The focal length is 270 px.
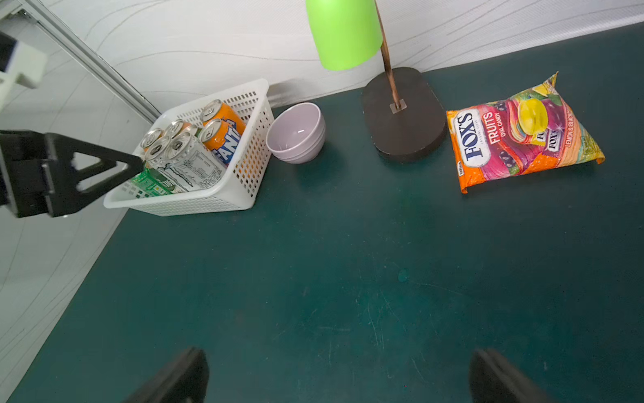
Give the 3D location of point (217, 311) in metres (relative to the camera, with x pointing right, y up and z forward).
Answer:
(-0.164, -0.162, 0.439)

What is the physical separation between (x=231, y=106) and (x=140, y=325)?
0.453 metres

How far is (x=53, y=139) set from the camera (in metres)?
0.259

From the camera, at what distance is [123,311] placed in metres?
0.533

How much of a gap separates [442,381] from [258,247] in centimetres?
32.3

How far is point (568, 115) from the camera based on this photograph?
1.100ft

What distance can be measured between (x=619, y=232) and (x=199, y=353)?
39.6cm

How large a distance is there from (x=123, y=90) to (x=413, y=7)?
75.3cm

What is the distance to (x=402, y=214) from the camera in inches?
15.45

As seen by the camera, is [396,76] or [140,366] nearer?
[140,366]

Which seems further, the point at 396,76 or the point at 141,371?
the point at 396,76

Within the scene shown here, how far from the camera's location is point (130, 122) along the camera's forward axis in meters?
0.789

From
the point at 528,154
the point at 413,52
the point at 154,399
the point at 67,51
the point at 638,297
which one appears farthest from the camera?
the point at 67,51

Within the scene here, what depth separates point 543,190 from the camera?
32.8cm

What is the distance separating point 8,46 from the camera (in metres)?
0.246

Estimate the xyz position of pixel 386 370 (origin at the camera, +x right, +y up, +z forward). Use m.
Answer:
(0.073, -0.174, 0.297)

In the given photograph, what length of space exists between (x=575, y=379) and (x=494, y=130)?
0.272 meters

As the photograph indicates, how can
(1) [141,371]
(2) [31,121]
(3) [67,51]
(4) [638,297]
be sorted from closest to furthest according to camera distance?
1. (4) [638,297]
2. (1) [141,371]
3. (2) [31,121]
4. (3) [67,51]

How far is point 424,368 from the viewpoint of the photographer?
11.18 inches

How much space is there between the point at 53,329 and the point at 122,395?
1.258 feet

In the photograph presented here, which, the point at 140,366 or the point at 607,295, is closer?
the point at 607,295

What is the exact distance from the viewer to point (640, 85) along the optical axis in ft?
1.141

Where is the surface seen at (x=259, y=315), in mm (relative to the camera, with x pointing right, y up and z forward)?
(-90, -156, 403)
